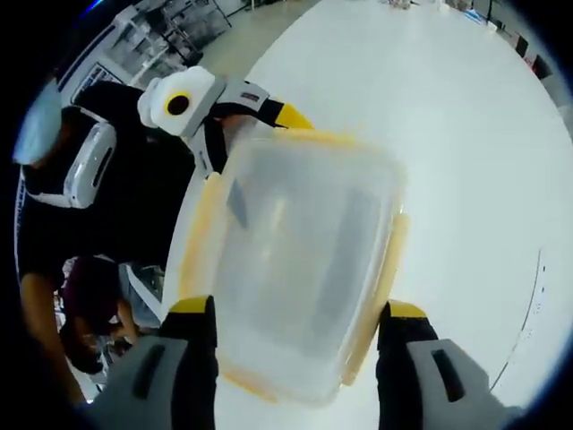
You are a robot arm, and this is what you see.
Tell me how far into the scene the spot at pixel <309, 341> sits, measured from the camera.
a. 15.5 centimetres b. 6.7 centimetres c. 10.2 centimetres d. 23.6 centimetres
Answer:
a. 15.5 centimetres
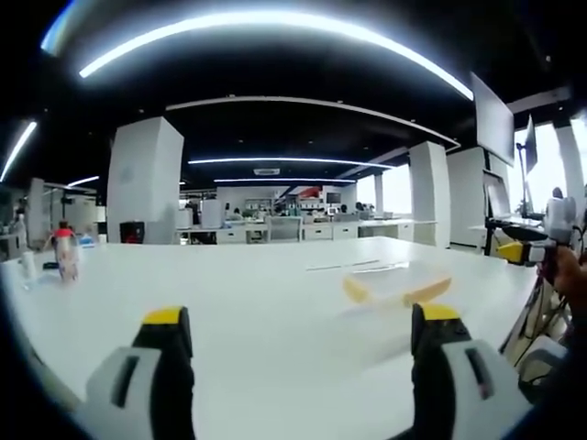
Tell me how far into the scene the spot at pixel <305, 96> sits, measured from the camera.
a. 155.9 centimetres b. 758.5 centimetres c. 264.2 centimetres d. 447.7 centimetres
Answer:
c. 264.2 centimetres
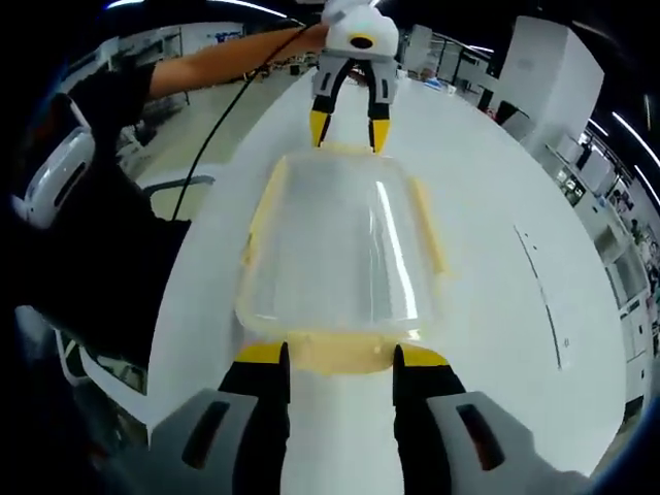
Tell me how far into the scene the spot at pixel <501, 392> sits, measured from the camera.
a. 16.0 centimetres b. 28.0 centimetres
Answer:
a. 16.0 centimetres
